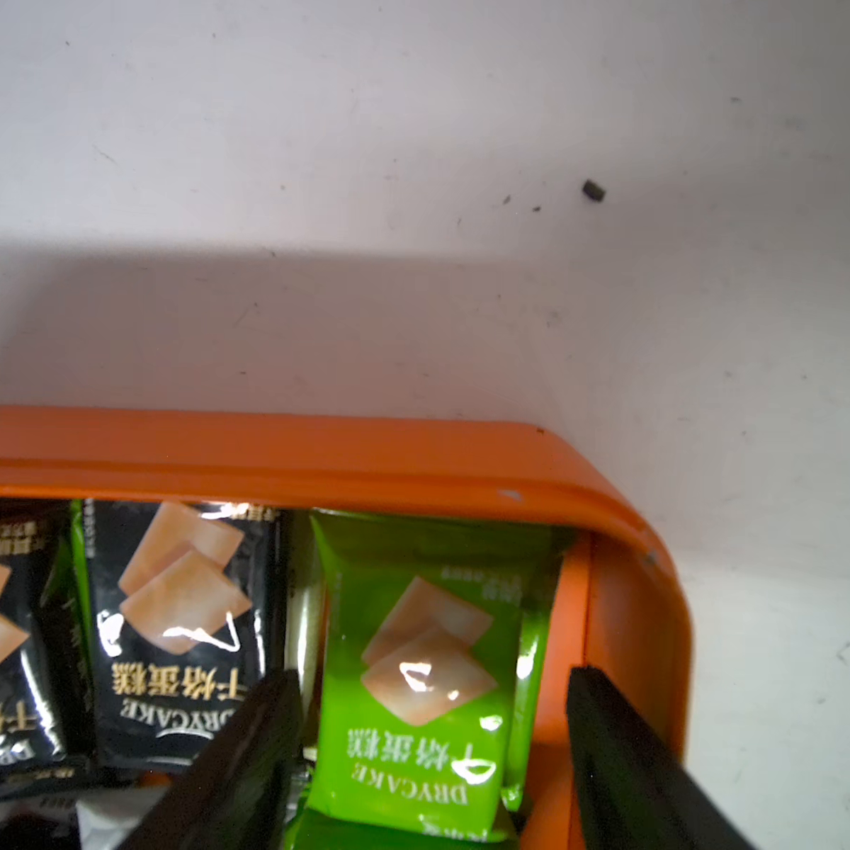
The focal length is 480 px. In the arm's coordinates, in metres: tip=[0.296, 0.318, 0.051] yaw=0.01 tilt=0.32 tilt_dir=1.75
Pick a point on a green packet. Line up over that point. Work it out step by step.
Green packet: pixel (430, 582)
Going straight down, the gripper lands at: (432, 665)
Error right in the image ≈ -0.001 m
Error up in the image ≈ 0.017 m
Image right, in the arm's axes = (cos(yaw), sin(yaw)) = (cos(0.01), sin(0.01)) = (1.000, 0.010)
Image up, in the arm's axes = (-sin(yaw), cos(yaw)) = (-0.010, 1.000)
Move = error right · image right + error up · image up = -0.001 · (1.000, 0.010) + 0.017 · (-0.010, 1.000) = (-0.001, 0.017) m
New position = tip + move = (0.296, 0.318) + (-0.001, 0.017) = (0.295, 0.335) m
Length of the move = √((-0.001)² + 0.017²) = 0.017 m
Lined up before moving (within 0.02 m)? 0.017 < 0.02, so yes
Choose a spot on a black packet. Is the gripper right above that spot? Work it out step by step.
Black packet: pixel (166, 698)
Going straight down, the gripper lands at: (432, 665)
Error right in the image ≈ -0.060 m
Error up in the image ≈ -0.010 m
Image right, in the arm's axes = (cos(yaw), sin(yaw)) = (cos(0.01), sin(0.01)) = (1.000, 0.010)
Image up, in the arm's axes = (-sin(yaw), cos(yaw)) = (-0.010, 1.000)
Move = error right · image right + error up · image up = -0.060 · (1.000, 0.010) + (-0.010) · (-0.010, 1.000) = (-0.060, -0.011) m
New position = tip + move = (0.296, 0.318) + (-0.060, -0.011) = (0.236, 0.307) m
Length of the move = √((-0.060)² + (-0.011)²) = 0.061 m
Lined up (within 0.02 m)? 0.061 ≥ 0.02, so no
